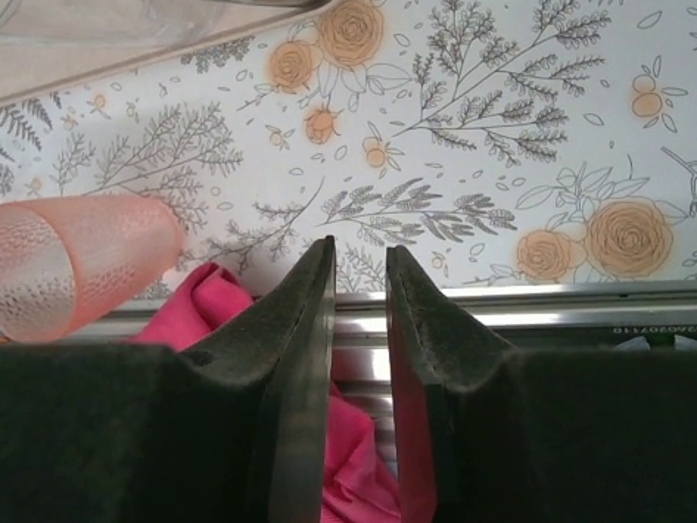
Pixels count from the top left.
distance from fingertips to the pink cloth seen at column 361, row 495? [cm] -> The pink cloth seen at column 361, row 495 is 22.2 centimeters away.
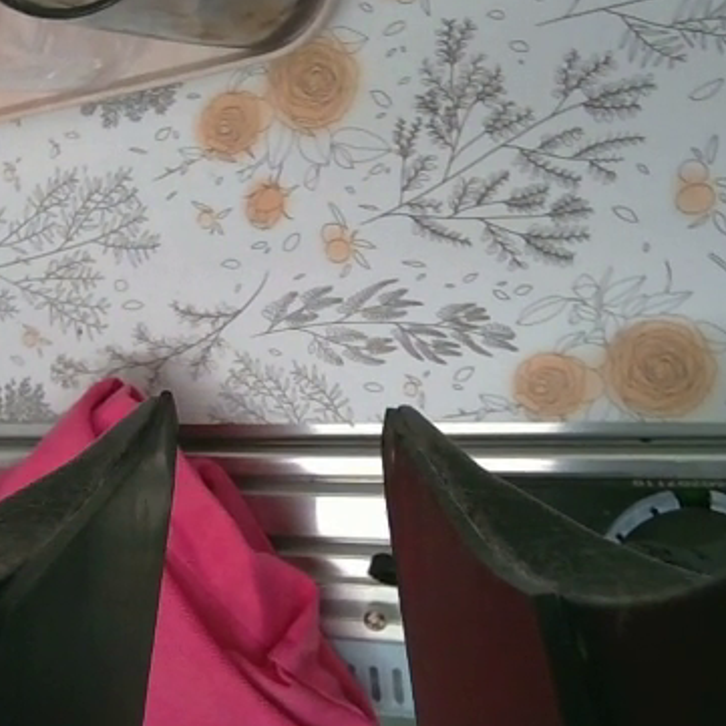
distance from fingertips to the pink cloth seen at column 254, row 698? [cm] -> The pink cloth seen at column 254, row 698 is 22.7 centimeters away.
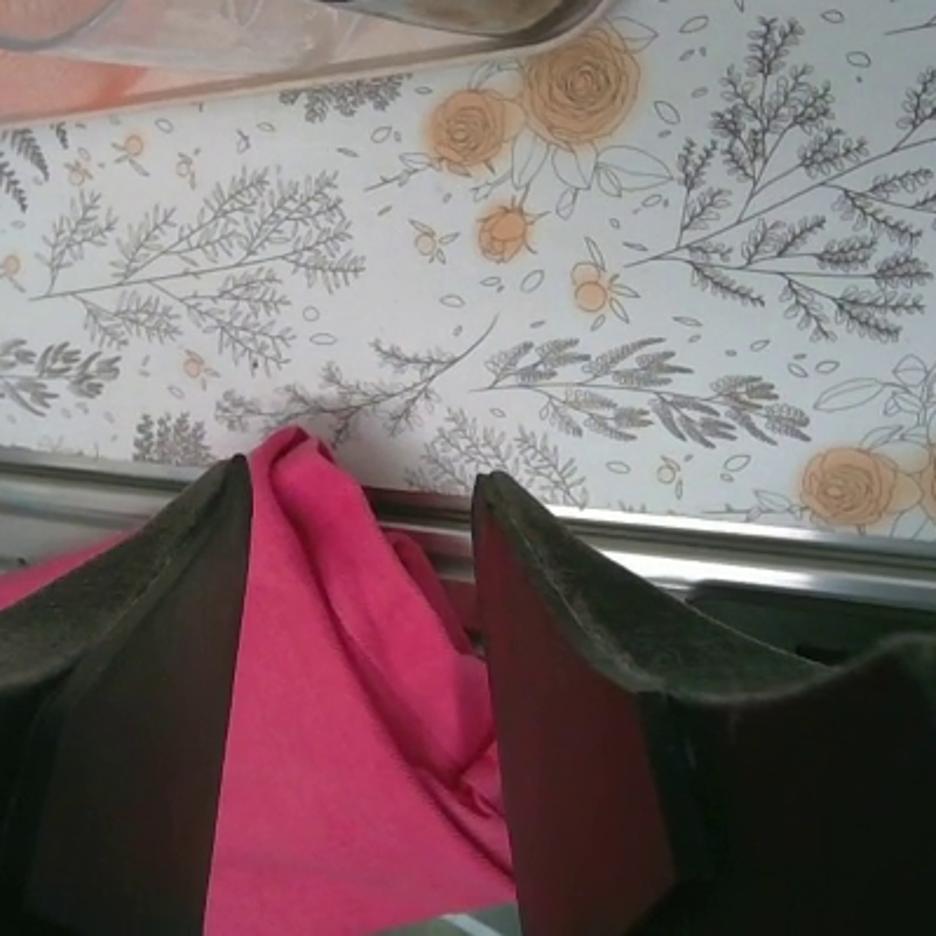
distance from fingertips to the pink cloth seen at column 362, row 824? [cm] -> The pink cloth seen at column 362, row 824 is 23.4 centimeters away.
